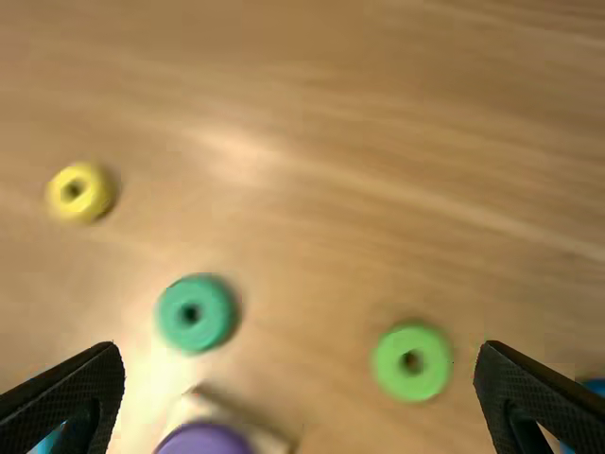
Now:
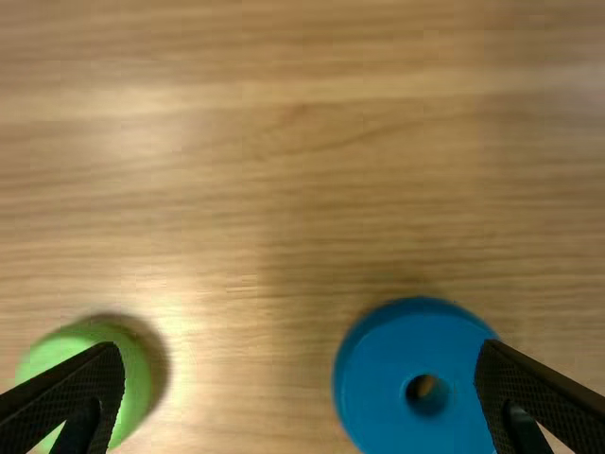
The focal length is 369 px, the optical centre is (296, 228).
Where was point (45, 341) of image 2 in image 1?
[416, 329]
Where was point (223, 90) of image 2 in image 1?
[537, 231]
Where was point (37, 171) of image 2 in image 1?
[417, 232]
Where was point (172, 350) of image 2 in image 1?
[463, 360]
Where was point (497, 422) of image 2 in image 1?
on the gripper
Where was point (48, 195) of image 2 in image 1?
[419, 247]
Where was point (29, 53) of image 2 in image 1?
[434, 171]
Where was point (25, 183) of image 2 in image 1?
[407, 236]
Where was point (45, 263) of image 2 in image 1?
[404, 283]
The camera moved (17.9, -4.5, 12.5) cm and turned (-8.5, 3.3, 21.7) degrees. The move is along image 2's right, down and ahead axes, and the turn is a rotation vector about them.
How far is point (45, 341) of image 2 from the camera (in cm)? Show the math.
Match in image 1: (416, 329)
Lens distortion: small
Corrected for the turn = (416, 329) rotated by (8.5, -3.3, -21.7) degrees = (409, 227)
Parallax in x = 409 - 45 = 364 px
Pixels from centre = 409 - 296 = 113 px
Depth = (focal length * move right - pixels from centre * move ahead) / parallax = (369 * 17.9 - 113 * 12.5) / 364 = (6605.1 - 1412.5) / 364 = 5192.6 / 364 = 14.3 cm
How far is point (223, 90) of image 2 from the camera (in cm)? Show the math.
Match in image 1: (537, 231)
Lens distortion: small
Corrected for the turn = (537, 231) rotated by (8.5, -3.3, -21.7) degrees = (488, 93)
Parallax in x = 488 - 223 = 265 px
Pixels from centre = 488 - 296 = 192 px
Depth = (focal length * move right - pixels from centre * move ahead) / parallax = (369 * 17.9 - 192 * 12.5) / 265 = (6605.1 - 2400) / 265 = 4205.1 / 265 = 15.9 cm
